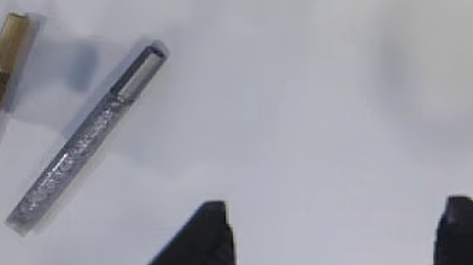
Report the distance the pen at column 73, row 156 lies ahead of the fingertips along the gripper's heading. Answer: 233 mm.
Which direction and how far sideways to align the fingertips with the pen at column 73, row 156? Answer: Left 136 mm.
